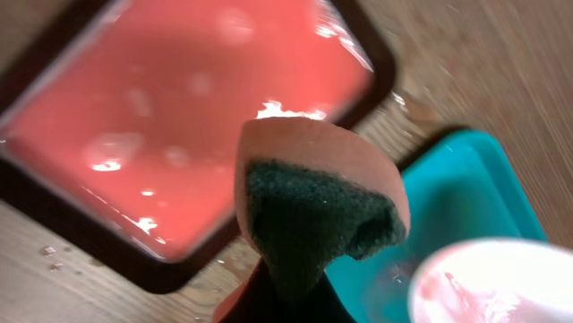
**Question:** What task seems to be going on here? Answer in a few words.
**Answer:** Wiping or washing with a sponge

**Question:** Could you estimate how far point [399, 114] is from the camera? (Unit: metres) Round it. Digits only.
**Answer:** 0.27

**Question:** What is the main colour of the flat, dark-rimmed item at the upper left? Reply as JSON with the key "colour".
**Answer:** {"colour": "red"}

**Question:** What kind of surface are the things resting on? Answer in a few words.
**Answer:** A brown wooden surface

